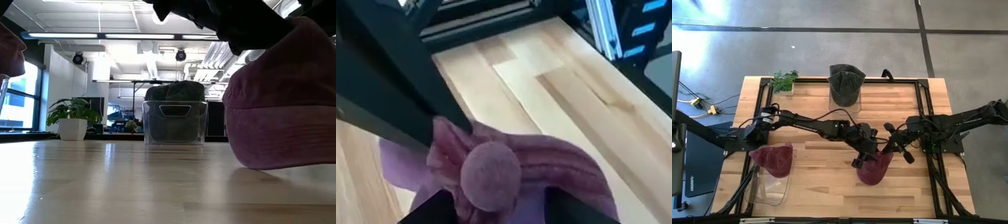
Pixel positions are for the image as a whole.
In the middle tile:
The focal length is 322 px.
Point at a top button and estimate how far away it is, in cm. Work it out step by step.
Pixel: (490, 168)
Endpoints: (460, 176), (520, 176)
Apparent span = 520 − 460 = 60 px
Physical span ≈ 1.8 cm
Distance from the camera = focal length × physical span ÷ apparent span = 322 × 1.8 ÷ 60 = 9.7 cm
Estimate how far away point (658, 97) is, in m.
0.360
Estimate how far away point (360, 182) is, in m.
0.294
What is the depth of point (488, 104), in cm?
35.6
